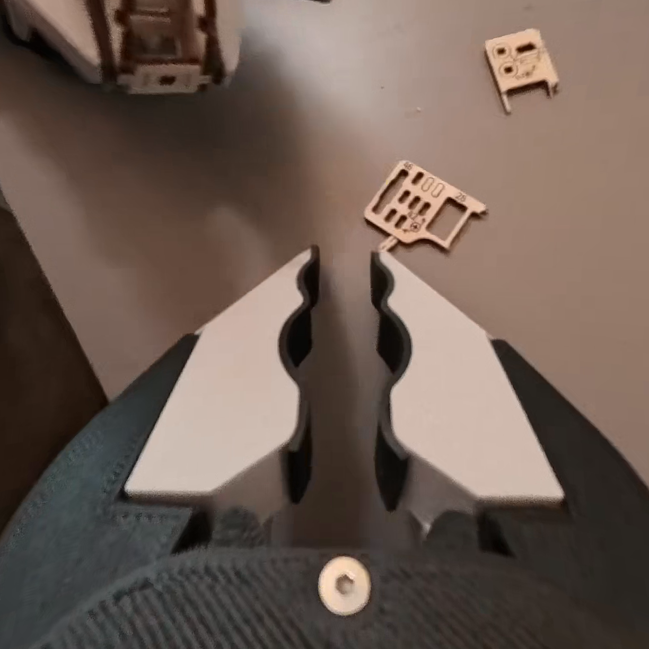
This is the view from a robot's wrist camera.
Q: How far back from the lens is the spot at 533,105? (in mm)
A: 157 millimetres
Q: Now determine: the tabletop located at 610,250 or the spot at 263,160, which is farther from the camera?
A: The spot at 263,160
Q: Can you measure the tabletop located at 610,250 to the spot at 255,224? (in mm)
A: 132 millimetres
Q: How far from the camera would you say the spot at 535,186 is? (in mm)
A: 152 millimetres
